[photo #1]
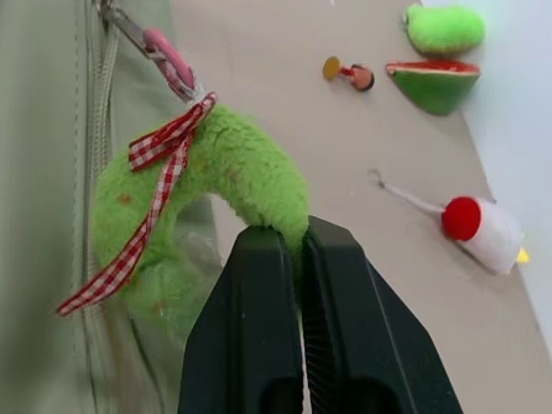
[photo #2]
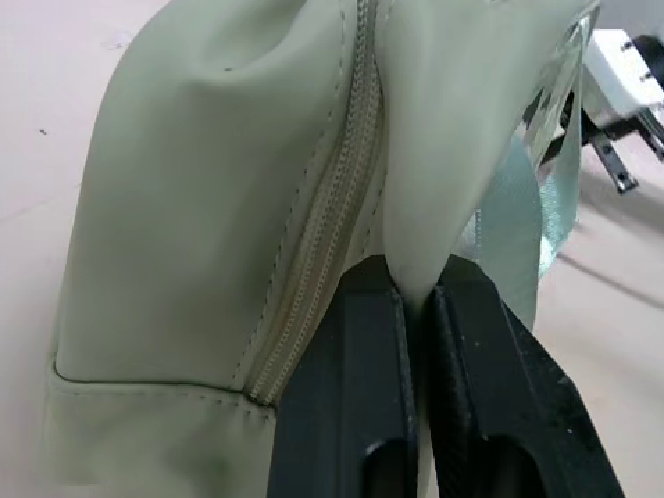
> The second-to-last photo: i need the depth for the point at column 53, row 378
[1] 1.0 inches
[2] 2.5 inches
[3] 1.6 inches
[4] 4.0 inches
4
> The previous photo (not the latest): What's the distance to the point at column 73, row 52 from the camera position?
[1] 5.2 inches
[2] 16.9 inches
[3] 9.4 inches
1
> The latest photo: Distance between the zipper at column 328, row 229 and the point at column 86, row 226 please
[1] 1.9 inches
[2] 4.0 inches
1
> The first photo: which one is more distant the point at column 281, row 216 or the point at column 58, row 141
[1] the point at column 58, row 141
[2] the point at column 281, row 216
1
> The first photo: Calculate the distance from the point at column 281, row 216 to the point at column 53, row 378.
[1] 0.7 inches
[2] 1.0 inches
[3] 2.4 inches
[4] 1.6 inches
3
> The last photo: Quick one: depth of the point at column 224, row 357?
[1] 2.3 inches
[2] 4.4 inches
2
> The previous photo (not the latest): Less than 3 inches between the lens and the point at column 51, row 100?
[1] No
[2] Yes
1
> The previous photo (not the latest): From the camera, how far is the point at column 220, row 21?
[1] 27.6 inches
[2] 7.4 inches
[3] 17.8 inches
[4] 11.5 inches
3
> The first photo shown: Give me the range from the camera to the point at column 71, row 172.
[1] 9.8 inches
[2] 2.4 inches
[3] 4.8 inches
3
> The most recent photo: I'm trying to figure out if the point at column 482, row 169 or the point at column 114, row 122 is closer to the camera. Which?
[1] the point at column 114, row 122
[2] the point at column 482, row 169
2
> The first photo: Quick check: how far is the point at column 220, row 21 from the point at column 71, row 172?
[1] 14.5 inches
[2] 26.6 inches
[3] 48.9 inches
1
